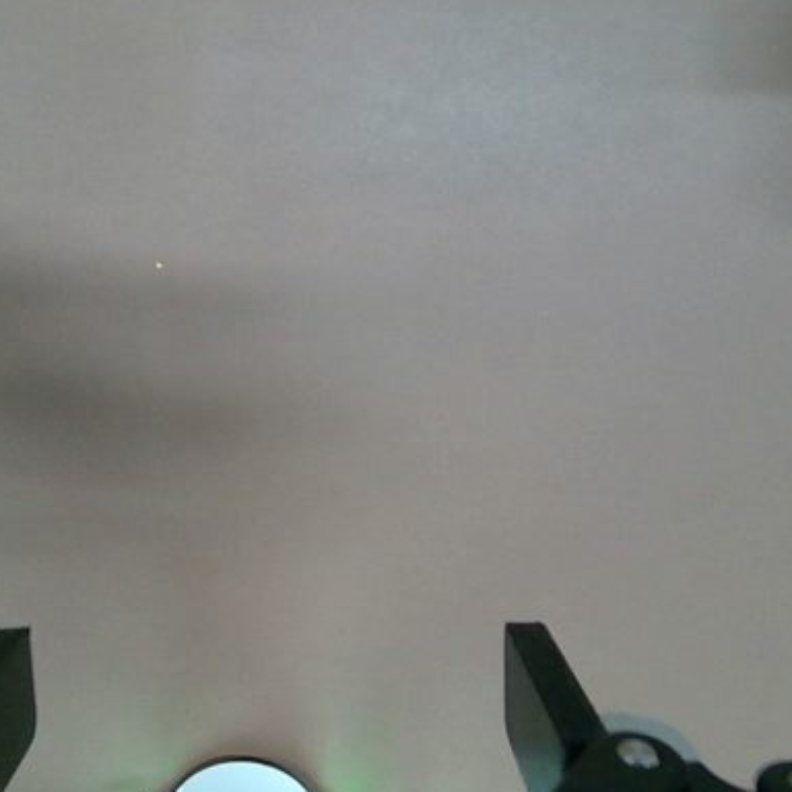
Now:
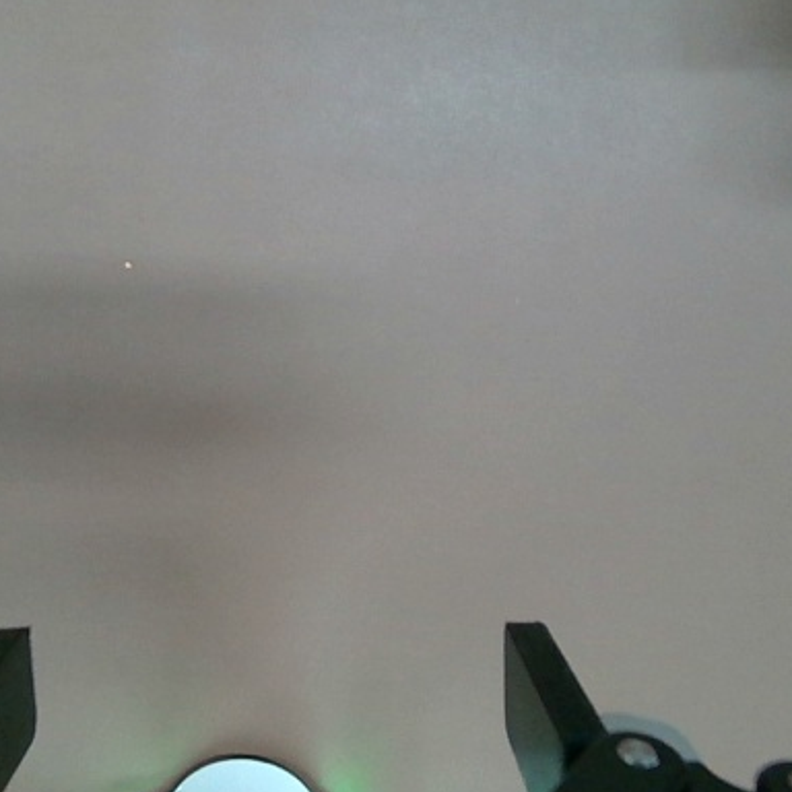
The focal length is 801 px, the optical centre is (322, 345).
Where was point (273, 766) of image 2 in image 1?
[273, 768]
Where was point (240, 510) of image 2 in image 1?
[258, 513]
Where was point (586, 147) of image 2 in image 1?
[619, 164]
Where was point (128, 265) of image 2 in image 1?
[157, 264]
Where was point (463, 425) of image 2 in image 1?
[484, 437]
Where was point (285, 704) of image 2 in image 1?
[294, 710]
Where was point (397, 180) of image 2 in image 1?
[429, 190]
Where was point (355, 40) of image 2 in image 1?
[394, 49]
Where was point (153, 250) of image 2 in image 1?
[183, 250]
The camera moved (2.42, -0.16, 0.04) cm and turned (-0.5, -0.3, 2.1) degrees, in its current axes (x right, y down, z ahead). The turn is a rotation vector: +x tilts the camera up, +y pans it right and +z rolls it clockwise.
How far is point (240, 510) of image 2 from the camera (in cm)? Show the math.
Match in image 1: (258, 513)
Lens distortion: small
Without the rotation = (258, 513) rotated by (0.5, 0.3, -2.1) degrees = (268, 508)
Parallax in x = 268 - 240 = 28 px
Pixels from centre = 268 - 322 = -54 px
Depth = (focal length * move right - pixels from centre * move ahead) / parallax = (801 * 2.42 - (-54) * 0.04) / 28 = (1938.42 - (-2.16)) / 28 = 1940.58 / 28 = 69.3 cm
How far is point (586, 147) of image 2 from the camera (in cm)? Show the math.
Match in image 1: (619, 164)
Lens distortion: small
Without the rotation = (619, 164) rotated by (0.5, 0.3, -2.1) degrees = (617, 145)
Parallax in x = 617 - 586 = 31 px
Pixels from centre = 617 - 322 = 295 px
Depth = (focal length * move right - pixels from centre * move ahead) / parallax = (801 * 2.42 - 295 * 0.04) / 31 = (1938.42 - 11.8) / 31 = 1926.62 / 31 = 62.1 cm
